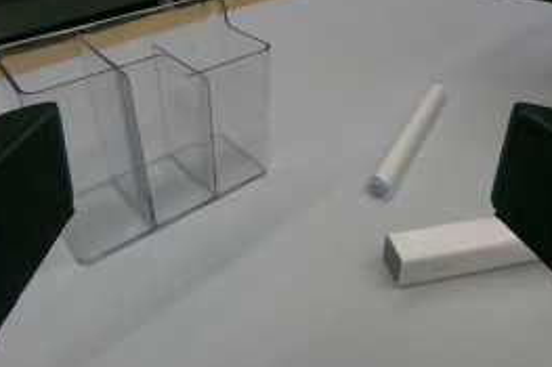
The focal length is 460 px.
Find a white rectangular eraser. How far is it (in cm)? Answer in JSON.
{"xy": [473, 246], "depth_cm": 21.5}
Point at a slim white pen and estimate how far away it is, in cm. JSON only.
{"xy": [399, 154], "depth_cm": 29.2}
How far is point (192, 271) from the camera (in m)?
0.233
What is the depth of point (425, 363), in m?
0.190
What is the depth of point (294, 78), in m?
0.405
